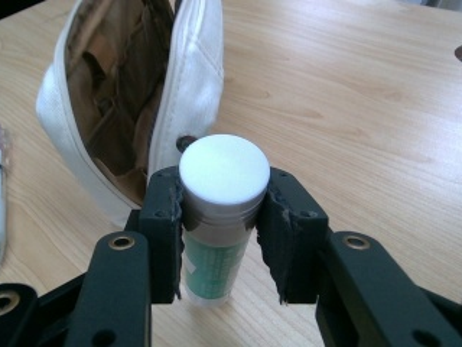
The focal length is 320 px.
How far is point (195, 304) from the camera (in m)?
0.171
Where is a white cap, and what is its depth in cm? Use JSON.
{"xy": [223, 210], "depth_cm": 8.4}
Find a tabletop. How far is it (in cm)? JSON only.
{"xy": [378, 123], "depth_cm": 25.0}
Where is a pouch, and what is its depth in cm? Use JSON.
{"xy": [127, 109], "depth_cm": 24.3}
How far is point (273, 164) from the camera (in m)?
0.234
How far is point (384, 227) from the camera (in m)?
0.192
